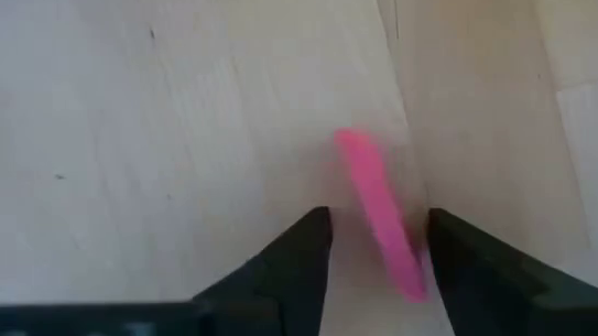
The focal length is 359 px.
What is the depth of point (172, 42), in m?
0.094
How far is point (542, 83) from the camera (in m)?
0.098
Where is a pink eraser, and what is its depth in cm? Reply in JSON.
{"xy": [368, 189], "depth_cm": 9.7}
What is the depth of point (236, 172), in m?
0.096
